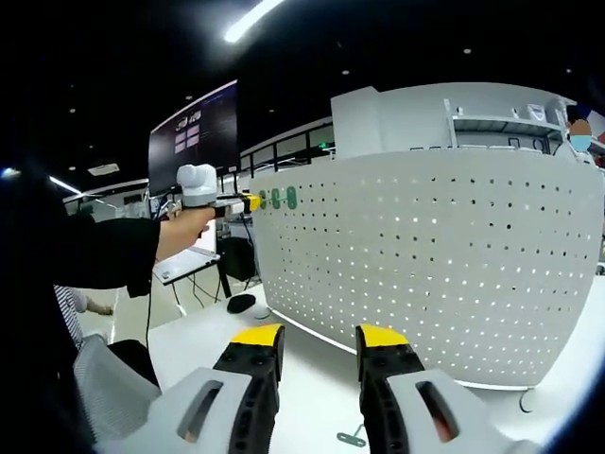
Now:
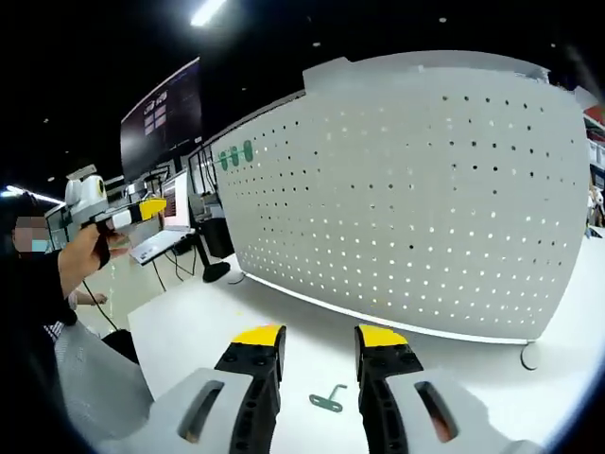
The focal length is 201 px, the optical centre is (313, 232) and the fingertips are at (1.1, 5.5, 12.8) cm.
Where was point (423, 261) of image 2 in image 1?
[437, 306]
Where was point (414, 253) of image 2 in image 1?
[429, 299]
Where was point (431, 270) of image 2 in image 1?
[443, 314]
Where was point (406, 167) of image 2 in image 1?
[430, 223]
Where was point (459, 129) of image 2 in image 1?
[480, 190]
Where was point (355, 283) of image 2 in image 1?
[373, 321]
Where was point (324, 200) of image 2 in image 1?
[353, 244]
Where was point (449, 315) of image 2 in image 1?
[455, 354]
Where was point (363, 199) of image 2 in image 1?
[389, 247]
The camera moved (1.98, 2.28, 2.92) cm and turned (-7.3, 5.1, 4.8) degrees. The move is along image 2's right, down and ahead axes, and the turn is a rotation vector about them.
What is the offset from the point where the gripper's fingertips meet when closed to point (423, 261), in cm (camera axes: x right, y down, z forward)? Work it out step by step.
In image 1: (437, 306)
Lens distortion: too large to triangulate
Depth ≈ 22.8 cm
Right of the camera ≈ 14.2 cm
Down from the camera ≈ 3.7 cm
From the fingertips = (right, down, depth) − fingertips = (14.2, 3.7, 22.8) − (1.1, 5.5, 12.8) = (13.1, -1.8, 10.0) cm
Between the fingers? no
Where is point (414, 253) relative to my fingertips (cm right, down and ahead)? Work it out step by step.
In image 1: (429, 299)
Lens distortion: too large to triangulate
Depth ≈ 23.3 cm
Right of the camera ≈ 12.9 cm
Down from the camera ≈ 2.8 cm
From the fingertips = (right, down, depth) − fingertips = (12.9, 2.8, 23.3) − (1.1, 5.5, 12.8) = (11.8, -2.7, 10.5) cm
Between the fingers? no
